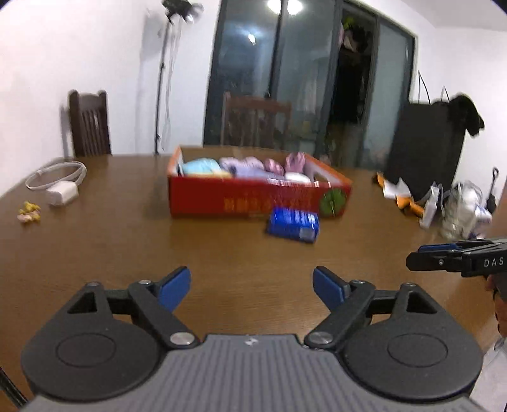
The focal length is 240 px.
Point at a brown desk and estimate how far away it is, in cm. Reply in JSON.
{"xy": [95, 241], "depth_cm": 27.4}
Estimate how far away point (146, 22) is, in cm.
130.1
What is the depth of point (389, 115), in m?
2.287
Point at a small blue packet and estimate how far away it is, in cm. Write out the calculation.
Location: (293, 223)
Edges: (268, 219), (319, 229)
Apparent size = √((319 − 268)² + (229 − 219)²) = 52 px
Physical size ≈ 7.7 cm
Distance from the camera = focal length × physical size ÷ apparent size = 240 × 7.7 ÷ 52 = 35.5 cm
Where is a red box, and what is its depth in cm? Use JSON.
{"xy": [253, 200], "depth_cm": 37.8}
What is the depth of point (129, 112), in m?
1.500
